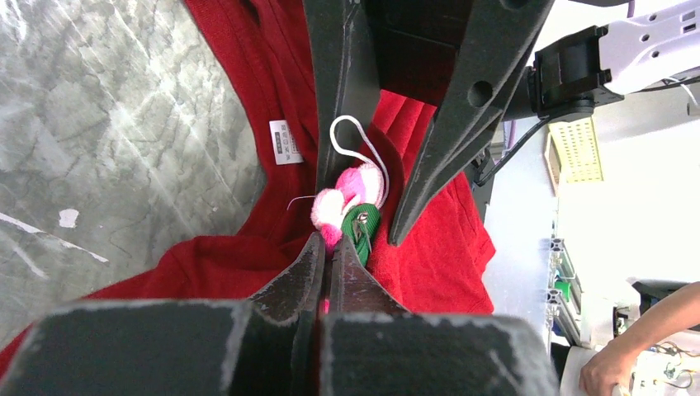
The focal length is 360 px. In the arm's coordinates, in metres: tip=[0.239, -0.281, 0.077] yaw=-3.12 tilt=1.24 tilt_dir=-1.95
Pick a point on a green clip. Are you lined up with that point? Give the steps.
Green clip: pixel (361, 223)
Spot straight below the gripper: (267, 244)
Gap right in the picture ~ 0.011 m
Gap up in the picture ~ 0.009 m
Picture right, in the arm's axes = (cos(yaw), sin(yaw)) = (cos(-3.12), sin(-3.12)) = (-1.000, -0.022)
Picture up, in the arm's axes = (-sin(yaw), cos(yaw)) = (0.022, -1.000)
Move = gap right * picture right + gap up * picture up = 0.011 * (-1.000, -0.022) + 0.009 * (0.022, -1.000) = (-0.011, -0.009) m
Target = tip + move = (0.239, -0.281) + (-0.011, -0.009) = (0.228, -0.290) m
Distance to move = sqrt((-0.011)**2 + (-0.009)**2) = 0.014 m
Lined up (within 0.02 m)? 0.014 < 0.02, so yes
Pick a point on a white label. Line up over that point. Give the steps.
White label: pixel (284, 142)
Spot straight below the gripper: (267, 244)
Gap right in the picture ~ 0.014 m
Gap up in the picture ~ 0.060 m
Picture right, in the arm's axes = (cos(yaw), sin(yaw)) = (cos(-3.12), sin(-3.12)) = (-1.000, -0.022)
Picture up, in the arm's axes = (-sin(yaw), cos(yaw)) = (0.022, -1.000)
Move = gap right * picture right + gap up * picture up = 0.014 * (-1.000, -0.022) + 0.060 * (0.022, -1.000) = (-0.013, -0.060) m
Target = tip + move = (0.239, -0.281) + (-0.013, -0.060) = (0.226, -0.341) m
Distance to move = sqrt((-0.013)**2 + (-0.060)**2) = 0.061 m
Lined up to begin with (within 0.02 m)? 0.061 >= 0.02, so no
